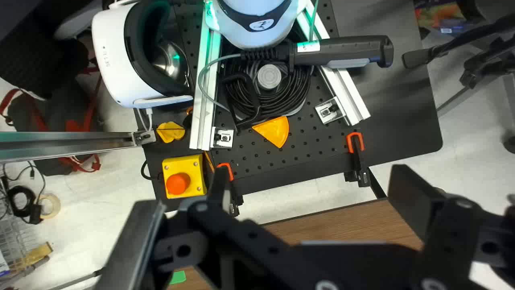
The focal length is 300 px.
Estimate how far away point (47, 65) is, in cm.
89.8
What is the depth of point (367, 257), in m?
0.091
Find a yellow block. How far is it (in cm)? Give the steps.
Position in the image: (186, 164)
Endpoints: (181, 156), (186, 196)
Size in pixels = sqrt((186 - 181)**2 + (196 - 156)**2) = 40 px
True size ~ 7.7 cm
Distance from the camera = focal length * true size / size in pixels = 300 * 7.7 / 40 = 57.8 cm
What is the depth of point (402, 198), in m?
0.147
